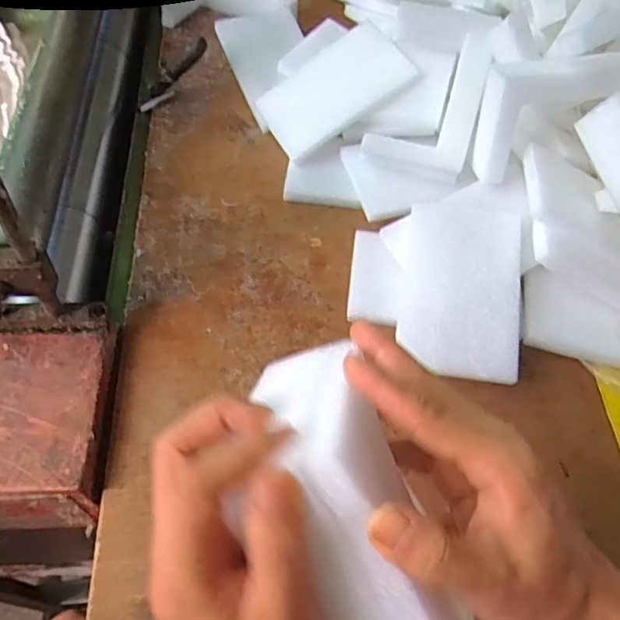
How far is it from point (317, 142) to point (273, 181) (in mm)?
77

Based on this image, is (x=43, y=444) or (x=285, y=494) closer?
(x=285, y=494)

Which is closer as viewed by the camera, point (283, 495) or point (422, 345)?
point (283, 495)

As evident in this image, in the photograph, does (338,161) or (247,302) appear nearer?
(247,302)

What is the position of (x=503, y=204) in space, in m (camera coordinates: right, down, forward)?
(0.194, -0.106, 0.540)

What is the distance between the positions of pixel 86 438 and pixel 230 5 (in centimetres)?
69.3

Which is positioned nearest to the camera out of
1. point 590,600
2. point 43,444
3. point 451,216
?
point 590,600

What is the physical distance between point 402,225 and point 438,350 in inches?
5.43

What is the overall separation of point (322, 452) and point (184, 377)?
305 mm

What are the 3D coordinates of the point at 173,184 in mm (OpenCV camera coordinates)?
(-160, -146, 630)

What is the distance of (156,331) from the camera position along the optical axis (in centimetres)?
51.5

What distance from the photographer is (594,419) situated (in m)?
0.49

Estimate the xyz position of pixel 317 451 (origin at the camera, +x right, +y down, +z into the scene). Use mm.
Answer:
(3, 56, 211)

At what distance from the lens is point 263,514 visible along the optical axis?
8.01 inches

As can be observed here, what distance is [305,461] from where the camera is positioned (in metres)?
0.21

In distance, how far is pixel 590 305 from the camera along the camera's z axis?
0.50m

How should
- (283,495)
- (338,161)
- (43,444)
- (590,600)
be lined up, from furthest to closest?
1. (338,161)
2. (43,444)
3. (590,600)
4. (283,495)

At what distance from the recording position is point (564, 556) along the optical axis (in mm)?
224

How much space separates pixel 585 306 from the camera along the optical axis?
0.50m

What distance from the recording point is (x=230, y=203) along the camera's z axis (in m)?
0.62

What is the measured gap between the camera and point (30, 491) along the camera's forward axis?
0.41 m

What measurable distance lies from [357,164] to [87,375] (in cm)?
37.5

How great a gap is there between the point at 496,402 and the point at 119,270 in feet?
1.32
